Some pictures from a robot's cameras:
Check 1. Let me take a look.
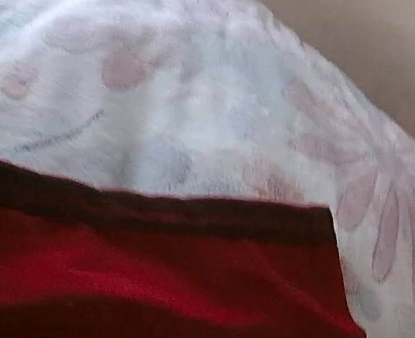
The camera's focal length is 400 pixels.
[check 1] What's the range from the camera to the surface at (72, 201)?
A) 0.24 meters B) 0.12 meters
A

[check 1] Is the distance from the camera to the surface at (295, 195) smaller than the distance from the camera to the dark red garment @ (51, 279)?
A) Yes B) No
B

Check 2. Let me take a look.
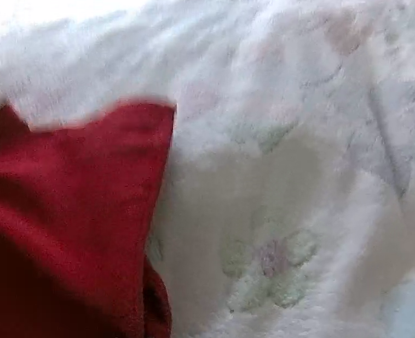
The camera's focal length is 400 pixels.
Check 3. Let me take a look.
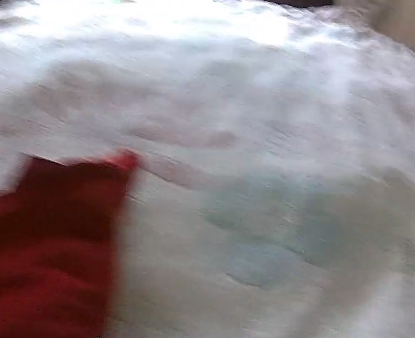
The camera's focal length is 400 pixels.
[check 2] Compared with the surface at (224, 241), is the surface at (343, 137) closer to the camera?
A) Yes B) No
B

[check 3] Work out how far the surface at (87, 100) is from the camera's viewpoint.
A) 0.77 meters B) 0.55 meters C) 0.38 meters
B

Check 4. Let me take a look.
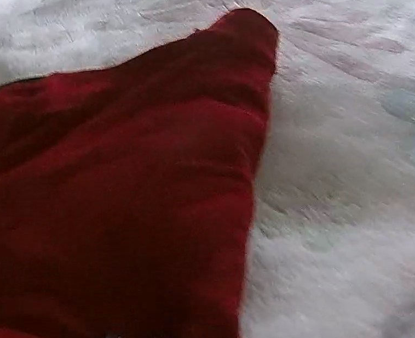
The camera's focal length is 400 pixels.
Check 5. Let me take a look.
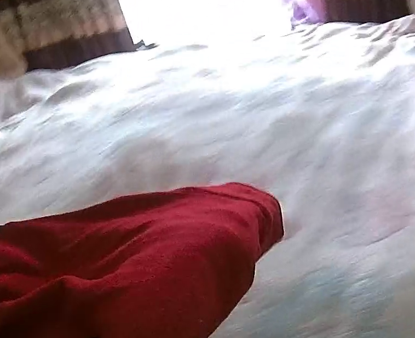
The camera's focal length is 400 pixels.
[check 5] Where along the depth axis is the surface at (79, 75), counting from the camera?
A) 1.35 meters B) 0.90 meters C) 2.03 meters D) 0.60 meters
A

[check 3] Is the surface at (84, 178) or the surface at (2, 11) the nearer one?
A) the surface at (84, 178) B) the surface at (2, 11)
A

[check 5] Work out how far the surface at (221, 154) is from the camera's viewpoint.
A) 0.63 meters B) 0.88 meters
A

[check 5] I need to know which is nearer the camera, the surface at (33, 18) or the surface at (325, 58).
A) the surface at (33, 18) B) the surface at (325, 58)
B

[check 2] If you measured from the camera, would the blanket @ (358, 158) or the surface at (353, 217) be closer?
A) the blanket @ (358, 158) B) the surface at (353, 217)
B

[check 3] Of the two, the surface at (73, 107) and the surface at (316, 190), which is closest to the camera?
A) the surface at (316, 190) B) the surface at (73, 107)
A

